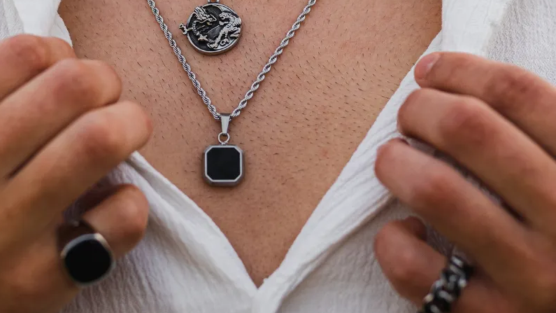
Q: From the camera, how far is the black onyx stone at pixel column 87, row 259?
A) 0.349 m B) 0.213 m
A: A)
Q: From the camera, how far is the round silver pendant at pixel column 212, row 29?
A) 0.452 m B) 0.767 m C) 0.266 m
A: A)
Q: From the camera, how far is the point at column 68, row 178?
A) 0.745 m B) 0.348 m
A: B)
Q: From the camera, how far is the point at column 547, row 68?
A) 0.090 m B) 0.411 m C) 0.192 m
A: B)
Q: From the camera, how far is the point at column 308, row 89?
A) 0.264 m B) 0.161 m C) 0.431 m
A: C)
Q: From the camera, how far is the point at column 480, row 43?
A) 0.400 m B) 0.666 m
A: A)
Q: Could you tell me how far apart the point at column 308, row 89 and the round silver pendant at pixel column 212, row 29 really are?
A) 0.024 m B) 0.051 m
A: B)
